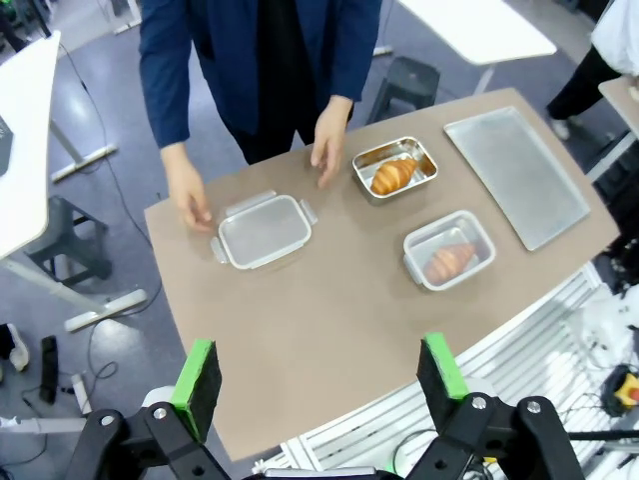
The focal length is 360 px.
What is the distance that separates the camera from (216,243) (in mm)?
766

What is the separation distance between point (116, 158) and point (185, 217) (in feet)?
5.424

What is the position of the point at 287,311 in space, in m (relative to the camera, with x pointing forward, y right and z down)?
(0.719, -0.065, 0.133)

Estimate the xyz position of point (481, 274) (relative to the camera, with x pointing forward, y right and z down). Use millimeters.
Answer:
(761, 367, 66)

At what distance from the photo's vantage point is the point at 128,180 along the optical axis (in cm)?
187.6

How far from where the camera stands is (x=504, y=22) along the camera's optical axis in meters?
1.212

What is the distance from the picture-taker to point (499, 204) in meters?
0.830

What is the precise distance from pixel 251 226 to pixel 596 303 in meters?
0.973

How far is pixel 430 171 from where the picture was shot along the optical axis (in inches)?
32.39

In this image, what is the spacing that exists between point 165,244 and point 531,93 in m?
2.655

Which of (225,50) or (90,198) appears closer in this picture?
(225,50)

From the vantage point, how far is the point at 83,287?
163.4 cm

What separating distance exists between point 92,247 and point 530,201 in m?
1.963

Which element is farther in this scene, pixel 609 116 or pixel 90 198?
pixel 609 116

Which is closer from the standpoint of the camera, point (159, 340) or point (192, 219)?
point (192, 219)

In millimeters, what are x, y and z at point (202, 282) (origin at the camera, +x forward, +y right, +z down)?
(738, -248, 78)

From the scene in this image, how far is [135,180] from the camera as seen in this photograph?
1878 mm

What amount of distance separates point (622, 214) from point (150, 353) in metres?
2.881

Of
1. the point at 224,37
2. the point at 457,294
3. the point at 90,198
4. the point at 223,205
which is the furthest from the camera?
the point at 90,198

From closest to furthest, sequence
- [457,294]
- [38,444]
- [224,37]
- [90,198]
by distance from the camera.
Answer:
[224,37] → [457,294] → [38,444] → [90,198]

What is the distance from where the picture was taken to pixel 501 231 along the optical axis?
806 millimetres

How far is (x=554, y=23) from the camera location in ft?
9.062

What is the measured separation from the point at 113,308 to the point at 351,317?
4.446ft
